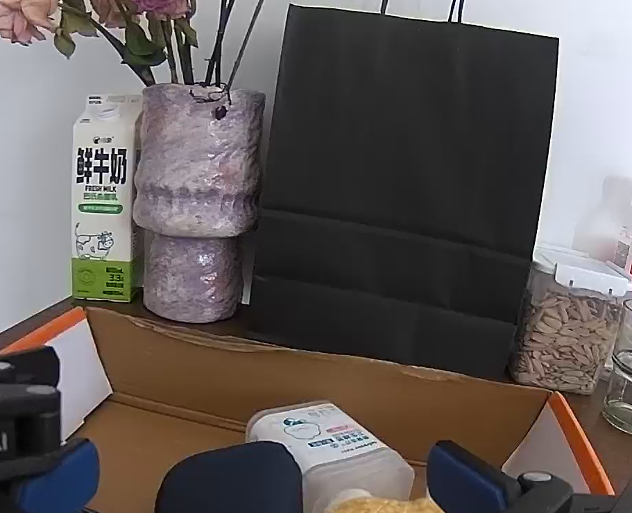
How far do you reckon the surface at (621, 426) is from the surface at (541, 359)? Roughly is fine.
Answer: Roughly 11 centimeters.
Given the surface at (382, 483) and the surface at (621, 426), return the one farther from the camera.
Answer: The surface at (621, 426) is the farther one.
How much distance lies between the surface at (347, 120) and the surface at (492, 285), point to point? Roughly is fine.
Answer: They're about 20 centimeters apart.
Is the surface at (240, 75) at a shallower depth than the surface at (541, 359)?
Answer: No.
If you measured straight from the surface at (382, 483) to the surface at (305, 148) with a ruler, what would you get? Roughly is fine.
Answer: I get 32 centimeters.
depth from camera for the surface at (305, 148)
Roughly is fine.
Answer: That's 47 centimeters.
how far away is the surface at (492, 285) from the camera in this shot
Roughly is fine.
Answer: Somewhere near 45 centimeters.
From this vantage point, how far off is the surface at (347, 120)? Roughly is fine.
Answer: It's 46 centimeters away.
